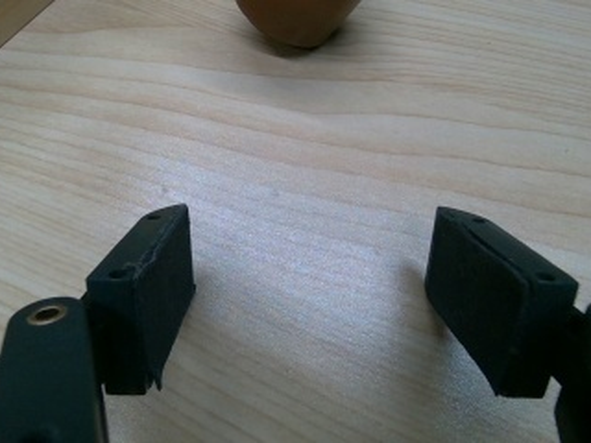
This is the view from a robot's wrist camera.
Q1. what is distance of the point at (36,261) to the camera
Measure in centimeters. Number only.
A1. 10.6

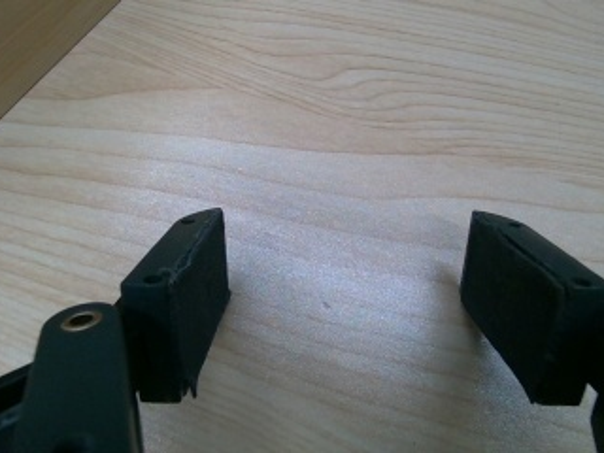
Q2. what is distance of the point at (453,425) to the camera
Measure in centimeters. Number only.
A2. 9.0

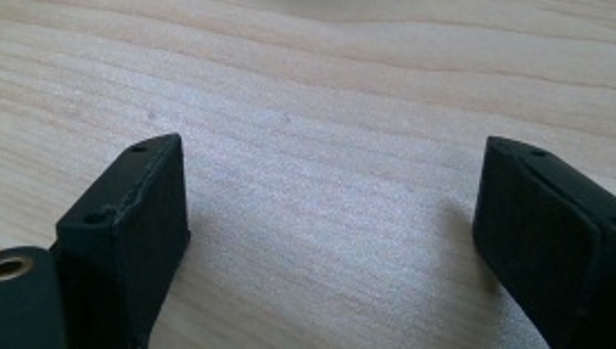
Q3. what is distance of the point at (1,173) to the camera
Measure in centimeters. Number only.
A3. 11.0

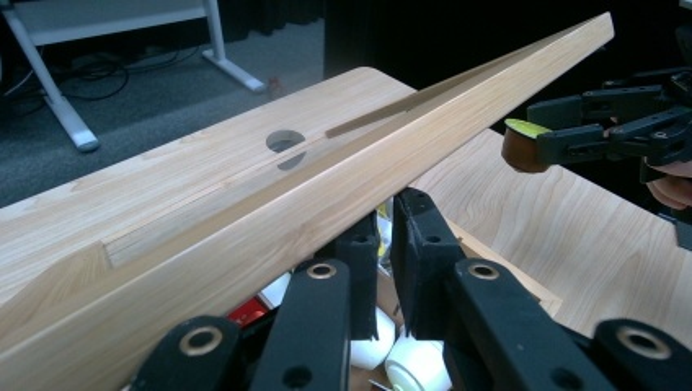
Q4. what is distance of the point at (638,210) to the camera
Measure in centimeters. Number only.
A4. 42.7

